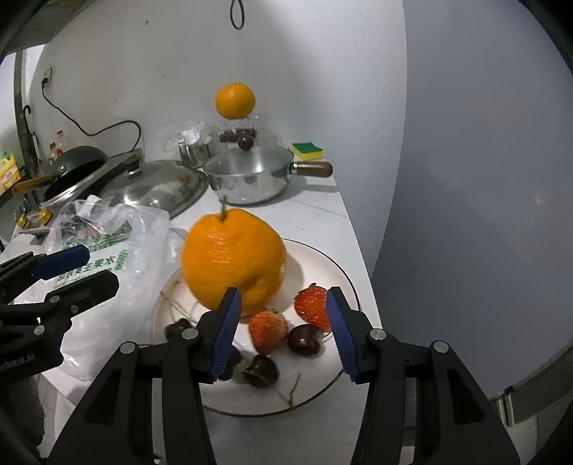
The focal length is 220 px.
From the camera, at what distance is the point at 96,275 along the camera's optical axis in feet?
0.319

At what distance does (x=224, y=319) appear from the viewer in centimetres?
8.9

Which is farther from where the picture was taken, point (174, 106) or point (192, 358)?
point (174, 106)

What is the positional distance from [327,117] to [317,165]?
1.001 feet

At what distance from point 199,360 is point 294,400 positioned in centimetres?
9.0

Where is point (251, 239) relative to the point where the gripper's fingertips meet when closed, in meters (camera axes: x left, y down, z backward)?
(0.025, -0.033, -0.033)

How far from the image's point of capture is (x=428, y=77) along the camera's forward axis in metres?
0.239

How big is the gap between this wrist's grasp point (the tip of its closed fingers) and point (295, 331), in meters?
0.050

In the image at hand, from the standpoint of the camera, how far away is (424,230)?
0.347m

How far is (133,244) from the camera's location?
21.0 cm

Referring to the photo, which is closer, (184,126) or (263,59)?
(263,59)

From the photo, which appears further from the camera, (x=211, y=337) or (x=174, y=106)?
(x=174, y=106)

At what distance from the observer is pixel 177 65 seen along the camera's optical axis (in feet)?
1.501

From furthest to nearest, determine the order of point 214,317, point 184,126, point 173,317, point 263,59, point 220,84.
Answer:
point 184,126, point 220,84, point 263,59, point 173,317, point 214,317

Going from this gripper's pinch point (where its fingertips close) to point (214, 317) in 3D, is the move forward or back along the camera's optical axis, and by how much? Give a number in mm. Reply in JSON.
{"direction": "back", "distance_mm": 40}

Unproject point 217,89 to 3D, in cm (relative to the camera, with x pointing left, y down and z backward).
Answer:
(18.9, -41.6, -51.7)

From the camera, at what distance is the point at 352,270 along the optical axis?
245mm

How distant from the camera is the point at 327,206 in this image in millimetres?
362

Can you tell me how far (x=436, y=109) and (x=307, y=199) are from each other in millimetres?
284

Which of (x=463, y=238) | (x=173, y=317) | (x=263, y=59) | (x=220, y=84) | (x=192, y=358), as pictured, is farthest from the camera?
(x=220, y=84)

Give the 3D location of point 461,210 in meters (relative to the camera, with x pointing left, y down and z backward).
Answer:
(-0.255, -0.033, -0.238)

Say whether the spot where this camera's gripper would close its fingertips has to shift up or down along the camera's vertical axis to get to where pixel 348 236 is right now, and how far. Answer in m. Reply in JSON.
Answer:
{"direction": "up", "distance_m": 0.032}

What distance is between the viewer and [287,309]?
200 mm

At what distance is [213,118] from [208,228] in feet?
1.806

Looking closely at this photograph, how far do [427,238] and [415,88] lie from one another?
28.6 cm

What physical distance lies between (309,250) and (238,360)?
0.133 m

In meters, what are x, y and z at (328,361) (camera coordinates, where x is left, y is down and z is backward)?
(-0.035, 0.097, -0.146)
